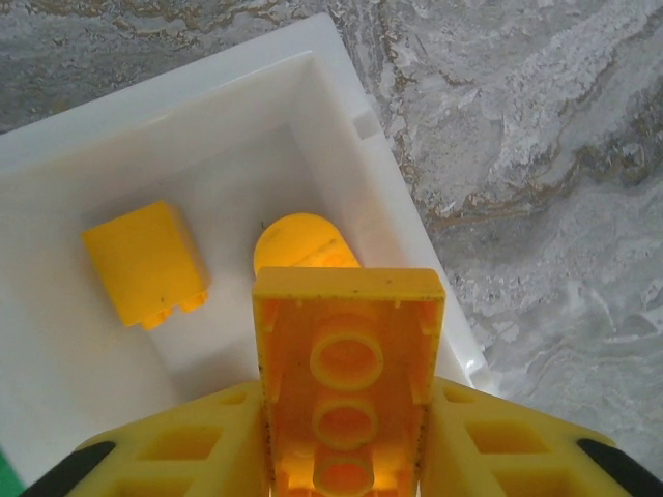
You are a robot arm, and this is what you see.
Give me the range from the camera to the orange-yellow brick @ (348, 352). (Unit: mm) Tell me briefly.
Answer: 75 mm.
Camera distance of pixel (350, 223) in mm? Tell me briefly.
Answer: Close to 165 mm.
What distance is pixel (411, 369) from the camera at in mm? Tell me briefly.
Answer: Roughly 74 mm.
At what distance from the camera does pixel (124, 329) appear in mm? Tell me briefly.
Answer: About 163 mm.
Which one is deeper in the image, pixel (85, 120) or pixel (528, 281)? Tell me briefly.
Answer: Farther: pixel (528, 281)
Which one is more distant from the lens: pixel (440, 268) or pixel (143, 41)? Tell me briefly.
Answer: Pixel (143, 41) sits farther back.
